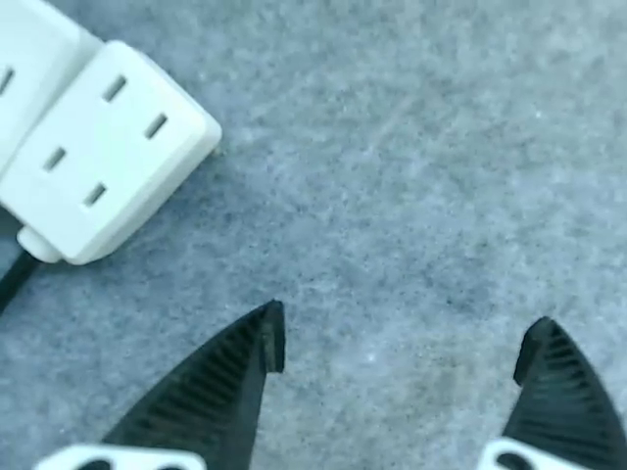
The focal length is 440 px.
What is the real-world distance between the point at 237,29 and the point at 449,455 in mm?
132

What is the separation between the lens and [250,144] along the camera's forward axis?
0.117 metres

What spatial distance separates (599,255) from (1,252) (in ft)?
0.532

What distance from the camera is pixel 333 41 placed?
11.4cm

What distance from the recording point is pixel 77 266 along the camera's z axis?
120 mm

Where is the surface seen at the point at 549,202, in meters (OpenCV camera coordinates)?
(0.061, -0.009, 0.119)

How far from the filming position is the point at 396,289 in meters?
0.121

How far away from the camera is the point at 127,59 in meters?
0.097

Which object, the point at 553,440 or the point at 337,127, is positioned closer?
the point at 553,440

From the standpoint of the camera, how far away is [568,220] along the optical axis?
0.120 m

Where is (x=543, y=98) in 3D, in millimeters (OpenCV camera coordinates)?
(57, -36, 116)

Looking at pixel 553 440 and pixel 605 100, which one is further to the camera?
pixel 605 100

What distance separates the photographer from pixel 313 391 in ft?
0.411

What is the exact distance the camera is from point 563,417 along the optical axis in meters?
0.083

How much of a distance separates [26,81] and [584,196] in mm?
139

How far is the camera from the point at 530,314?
0.123m

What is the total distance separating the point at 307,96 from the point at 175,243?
53 millimetres

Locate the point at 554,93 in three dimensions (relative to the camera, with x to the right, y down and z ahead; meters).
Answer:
(0.060, -0.037, 0.116)

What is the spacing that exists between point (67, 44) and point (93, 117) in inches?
0.64

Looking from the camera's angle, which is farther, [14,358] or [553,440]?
[14,358]

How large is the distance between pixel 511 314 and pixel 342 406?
54mm
